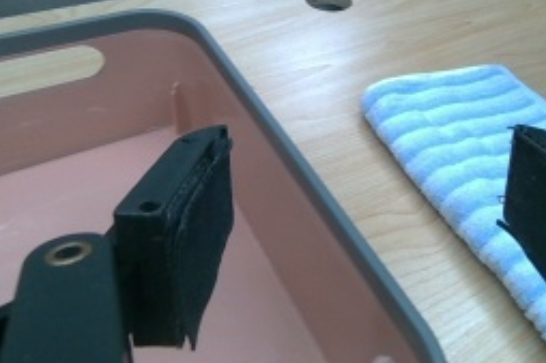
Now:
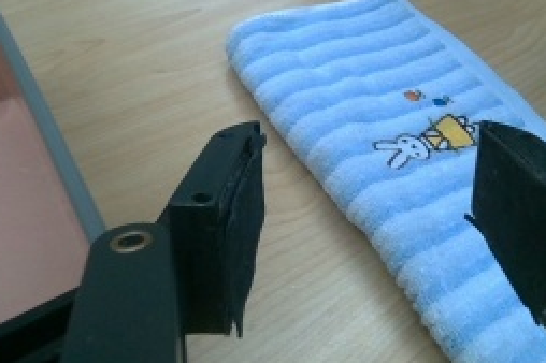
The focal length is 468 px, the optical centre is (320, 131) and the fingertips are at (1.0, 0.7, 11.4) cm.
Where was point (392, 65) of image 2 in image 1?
[504, 130]
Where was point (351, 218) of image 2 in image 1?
[484, 257]
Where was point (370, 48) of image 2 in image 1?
[484, 113]
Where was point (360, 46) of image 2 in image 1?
[475, 110]
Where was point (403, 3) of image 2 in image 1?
[508, 74]
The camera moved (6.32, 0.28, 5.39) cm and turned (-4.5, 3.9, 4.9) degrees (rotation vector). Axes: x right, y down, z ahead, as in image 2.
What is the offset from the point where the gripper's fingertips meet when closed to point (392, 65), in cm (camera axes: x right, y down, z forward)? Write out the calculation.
Match in image 1: (504, 130)
Lens distortion: small
Without the rotation = (504, 130) rotated by (4.5, -3.9, -4.9) degrees = (467, 80)
Shift in x = 467 - 392 = 75 px
Pixels from centre = 467 - 320 = 147 px
Depth = (focal length * move right - pixels from centre * move ahead) / shift = (468 * 6.32 - 147 * 5.39) / 75 = (2957.76 - 792.33) / 75 = 2165.43 / 75 = 28.9 cm
Right of the camera = (x - centre x) * depth / focal length = (392 - 320) * 28.9 / 468 = 4.4 cm
Down from the camera = (y - centre y) * depth / focal length = (65 - 131) * 28.9 / 468 = -4.1 cm
From the fingertips = (right, down, depth) - fingertips = (4.4, -4.1, 28.9) - (1.0, 0.7, 11.4) = (3.4, -4.8, 17.5) cm
Would closing now pinch that exact spot? no
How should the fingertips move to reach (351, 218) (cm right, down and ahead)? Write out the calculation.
Match in image 1: (484, 257)
Lens distortion: small
Without the rotation = (484, 257) rotated by (4.5, -3.9, -4.9) degrees = (455, 204)
Shift in x = 455 - 351 = 104 px
Pixels from centre = 455 - 320 = 135 px
Depth = (focal length * move right - pixels from centre * move ahead) / shift = (468 * 6.32 - 135 * 5.39) / 104 = (2957.76 - 727.65) / 104 = 2230.11 / 104 = 21.4 cm
Right of the camera = (x - centre x) * depth / focal length = (351 - 320) * 21.4 / 468 = 1.4 cm
Down from the camera = (y - centre y) * depth / focal length = (218 - 131) * 21.4 / 468 = 4.0 cm
From the fingertips = (right, down, depth) - fingertips = (1.4, 4.0, 21.4) - (1.0, 0.7, 11.4) = (0.4, 3.3, 10.0) cm
Would closing now pinch that exact spot? no
